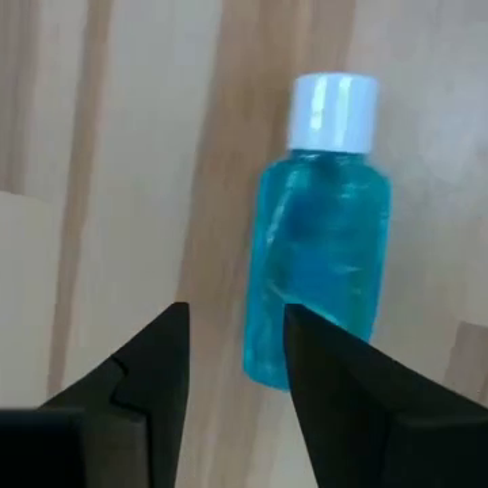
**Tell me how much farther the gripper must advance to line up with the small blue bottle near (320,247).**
Roughly 17mm ahead of the tips.

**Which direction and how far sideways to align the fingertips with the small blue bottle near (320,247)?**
About 24mm right, I think.

